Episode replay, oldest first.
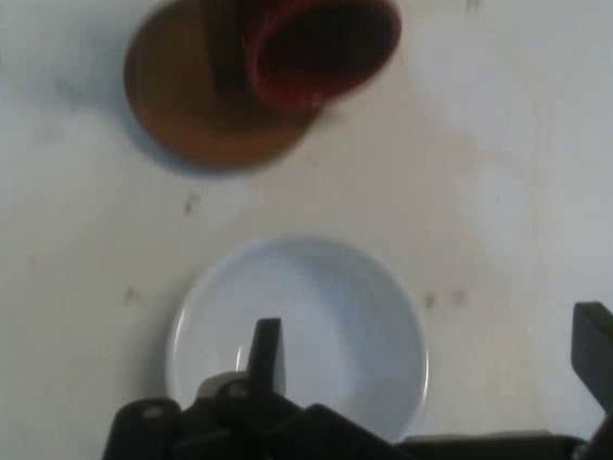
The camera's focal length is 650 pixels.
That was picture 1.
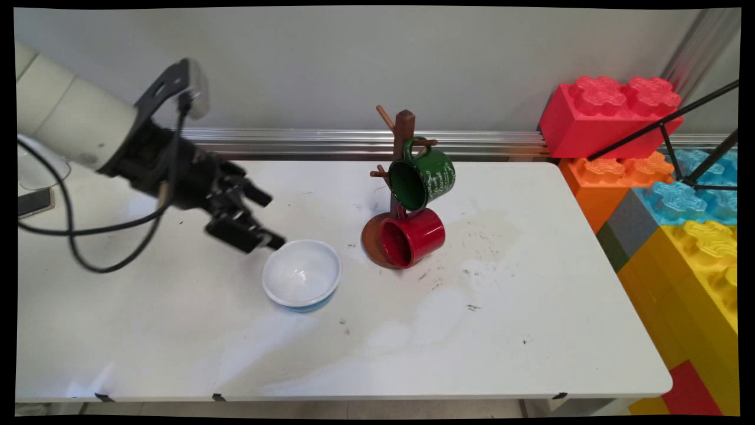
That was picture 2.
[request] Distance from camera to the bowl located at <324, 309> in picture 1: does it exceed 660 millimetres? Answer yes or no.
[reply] No.
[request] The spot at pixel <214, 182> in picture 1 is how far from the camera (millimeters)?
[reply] 457
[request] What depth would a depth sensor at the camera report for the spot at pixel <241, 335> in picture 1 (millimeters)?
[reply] 406
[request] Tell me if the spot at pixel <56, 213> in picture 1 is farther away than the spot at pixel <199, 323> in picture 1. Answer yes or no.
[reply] Yes.
